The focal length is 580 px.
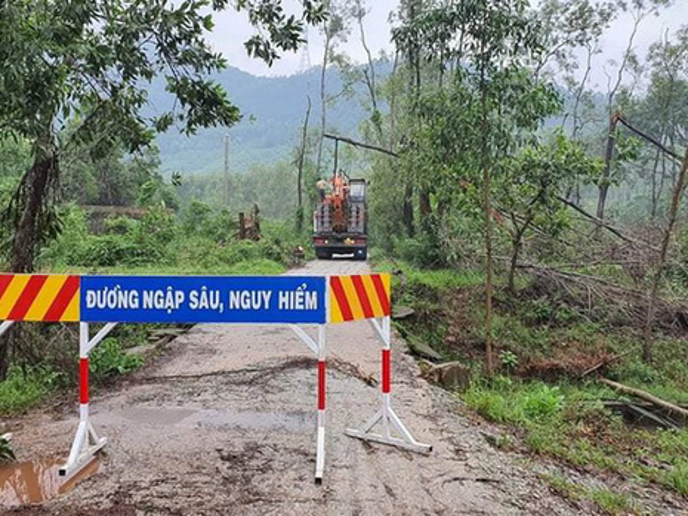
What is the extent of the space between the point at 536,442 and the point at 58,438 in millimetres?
4278

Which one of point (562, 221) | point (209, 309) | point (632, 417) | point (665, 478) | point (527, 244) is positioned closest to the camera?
point (209, 309)

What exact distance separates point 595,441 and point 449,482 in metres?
2.93

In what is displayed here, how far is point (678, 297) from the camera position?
47.9 feet

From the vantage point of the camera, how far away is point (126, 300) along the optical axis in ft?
14.3

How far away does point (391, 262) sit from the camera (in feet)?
71.7

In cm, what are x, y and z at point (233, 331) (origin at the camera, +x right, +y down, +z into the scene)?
(-201, 133, 1040)

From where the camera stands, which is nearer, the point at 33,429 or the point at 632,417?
the point at 33,429

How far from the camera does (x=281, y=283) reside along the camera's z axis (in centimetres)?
436

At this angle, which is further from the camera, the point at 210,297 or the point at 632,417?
the point at 632,417

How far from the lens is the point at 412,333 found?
13184mm

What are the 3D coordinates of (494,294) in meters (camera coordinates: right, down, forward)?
(4.02, 0.99, 15.89)

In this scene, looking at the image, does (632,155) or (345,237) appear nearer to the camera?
(632,155)

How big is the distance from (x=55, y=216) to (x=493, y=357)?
31.7 feet

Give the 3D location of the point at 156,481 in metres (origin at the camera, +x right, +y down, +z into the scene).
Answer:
(-1.33, 1.58, 4.05)

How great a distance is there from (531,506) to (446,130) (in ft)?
24.7

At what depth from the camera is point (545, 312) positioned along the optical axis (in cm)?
1540

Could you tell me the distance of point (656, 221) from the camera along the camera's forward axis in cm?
1738

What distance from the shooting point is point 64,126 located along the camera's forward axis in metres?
5.92

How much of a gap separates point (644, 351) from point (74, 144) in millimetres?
12787

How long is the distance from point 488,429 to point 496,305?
9910 mm

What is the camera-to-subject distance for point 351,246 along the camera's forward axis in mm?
24802

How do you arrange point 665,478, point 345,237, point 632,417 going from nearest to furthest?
point 665,478 < point 632,417 < point 345,237
